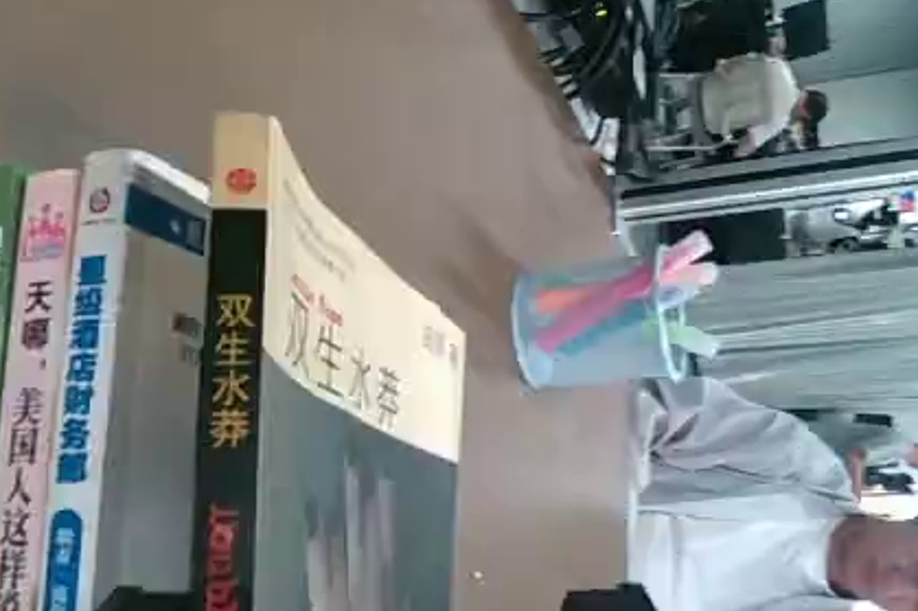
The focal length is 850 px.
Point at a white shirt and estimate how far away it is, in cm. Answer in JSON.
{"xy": [750, 95], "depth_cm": 477.8}
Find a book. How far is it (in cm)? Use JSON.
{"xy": [1, 185], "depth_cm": 20.0}
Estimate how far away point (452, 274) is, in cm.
46.9
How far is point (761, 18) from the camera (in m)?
5.486
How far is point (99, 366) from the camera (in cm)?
18.0
